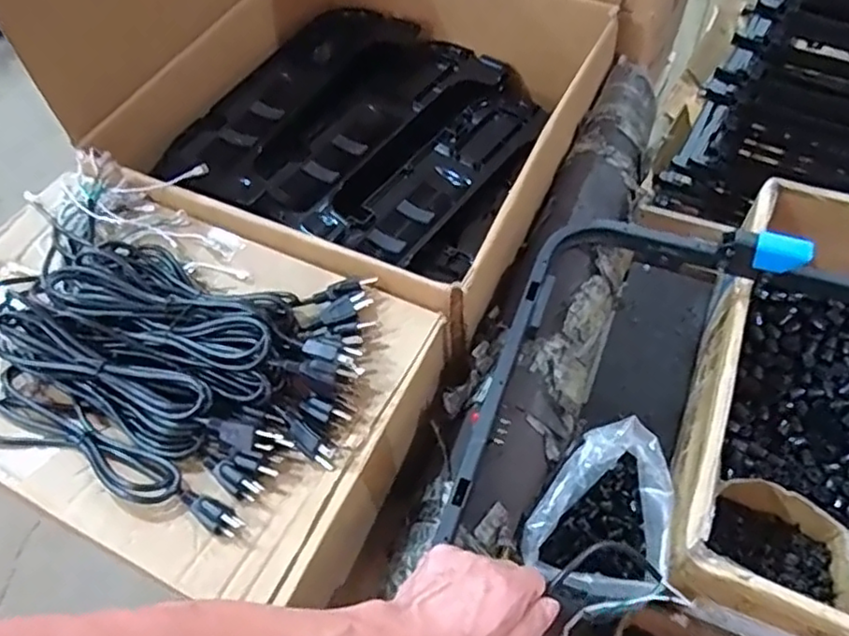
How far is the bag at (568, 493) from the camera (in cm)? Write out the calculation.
Endpoints: (598, 426), (598, 602)
Physical span ≈ 18.2 cm
Span in pixels = 602 − 426 = 176 px
Focal length ≈ 640 px
Depth = focal length × physical span / span in pixels = 640 × 18.2 / 176 = 66.2 cm
